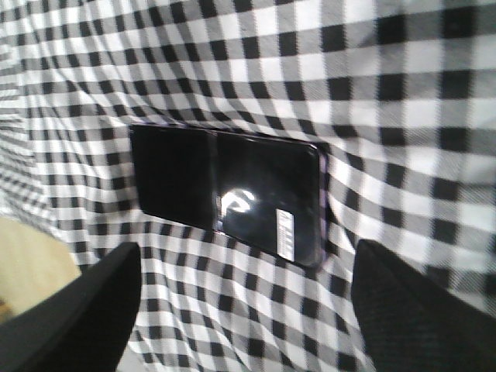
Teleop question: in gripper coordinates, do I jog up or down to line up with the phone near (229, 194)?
down

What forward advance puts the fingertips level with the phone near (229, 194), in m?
0.122 m

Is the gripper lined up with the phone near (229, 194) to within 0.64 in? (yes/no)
no

